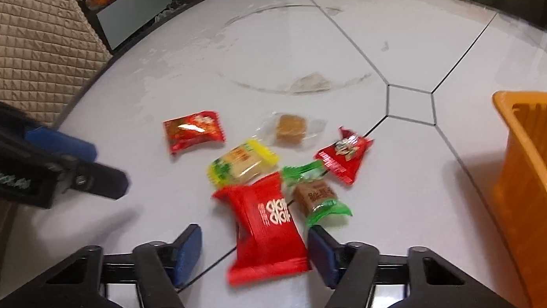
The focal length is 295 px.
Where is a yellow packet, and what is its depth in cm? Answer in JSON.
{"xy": [240, 161], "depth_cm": 20.2}
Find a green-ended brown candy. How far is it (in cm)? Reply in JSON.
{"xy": [314, 197], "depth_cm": 16.9}
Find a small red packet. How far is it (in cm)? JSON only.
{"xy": [345, 154], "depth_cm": 18.8}
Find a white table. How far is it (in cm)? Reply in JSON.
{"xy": [392, 38], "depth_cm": 30.5}
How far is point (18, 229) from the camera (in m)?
0.206
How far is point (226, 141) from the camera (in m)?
0.233
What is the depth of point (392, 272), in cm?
8.2
